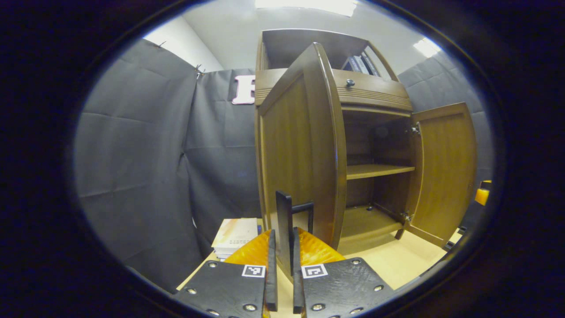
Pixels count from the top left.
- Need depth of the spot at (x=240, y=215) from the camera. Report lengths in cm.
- The spot at (x=240, y=215) lies at roughly 99 cm from the camera.
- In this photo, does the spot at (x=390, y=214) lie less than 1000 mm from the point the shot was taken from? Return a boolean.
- true
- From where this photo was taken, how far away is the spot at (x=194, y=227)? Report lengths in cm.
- The camera sees the spot at (x=194, y=227) at a depth of 77 cm.
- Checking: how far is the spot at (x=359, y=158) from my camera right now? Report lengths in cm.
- From where the picture was taken, the spot at (x=359, y=158) is about 71 cm away.
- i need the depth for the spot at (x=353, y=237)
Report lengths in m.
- In this image, the depth of the spot at (x=353, y=237) is roughly 0.43 m.
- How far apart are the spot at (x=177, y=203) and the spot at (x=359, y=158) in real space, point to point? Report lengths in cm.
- Going straight from the spot at (x=177, y=203) to the spot at (x=359, y=158) covers 115 cm.
